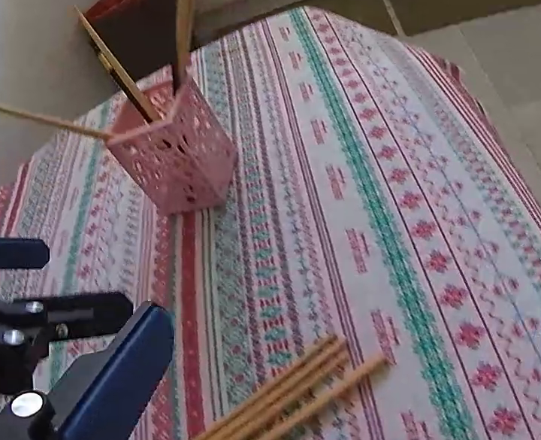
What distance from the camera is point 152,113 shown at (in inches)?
15.91

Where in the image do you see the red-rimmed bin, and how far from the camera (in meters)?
(134, 18), 0.991 meters

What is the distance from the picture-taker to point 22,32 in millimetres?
853

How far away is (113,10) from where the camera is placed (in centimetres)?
95.9

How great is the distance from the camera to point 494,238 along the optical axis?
0.275 m

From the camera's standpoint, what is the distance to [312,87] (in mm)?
473

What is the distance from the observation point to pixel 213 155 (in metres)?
0.404

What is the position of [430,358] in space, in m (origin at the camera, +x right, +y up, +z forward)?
(0.090, -0.082, 0.251)

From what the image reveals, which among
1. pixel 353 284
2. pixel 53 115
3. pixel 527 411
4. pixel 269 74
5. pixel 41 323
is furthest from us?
pixel 53 115

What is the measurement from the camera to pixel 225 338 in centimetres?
32.3

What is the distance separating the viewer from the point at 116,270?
1.382 feet

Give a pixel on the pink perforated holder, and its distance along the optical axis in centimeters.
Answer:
[176, 162], 37.6 centimeters

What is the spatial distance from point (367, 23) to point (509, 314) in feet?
3.130

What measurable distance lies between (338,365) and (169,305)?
154 mm

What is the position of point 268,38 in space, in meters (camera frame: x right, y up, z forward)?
(-0.008, 0.232, 0.569)

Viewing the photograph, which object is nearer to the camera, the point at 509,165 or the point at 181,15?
the point at 509,165

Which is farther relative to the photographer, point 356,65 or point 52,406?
point 356,65

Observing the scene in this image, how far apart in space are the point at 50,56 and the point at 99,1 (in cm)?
27.1

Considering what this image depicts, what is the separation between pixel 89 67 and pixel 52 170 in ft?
1.901
